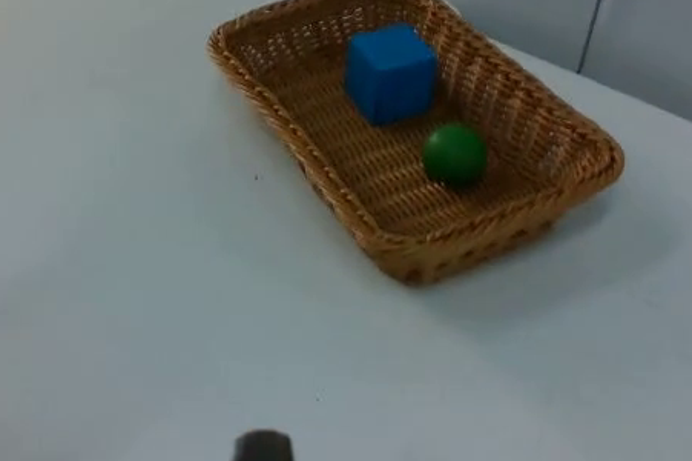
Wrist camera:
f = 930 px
If a list named the green ball at pixel column 456, row 154 as the bulky one and the basket at pixel column 520, row 131 as the compact one, would the list contain an error? Yes.
Photographed from the same distance, which would take up fewer pixels in the image, the green ball at pixel column 456, row 154 or the basket at pixel column 520, row 131? The green ball.
To fix the centring error on the green ball at pixel column 456, row 154, should the camera be rotated right or left? Right.
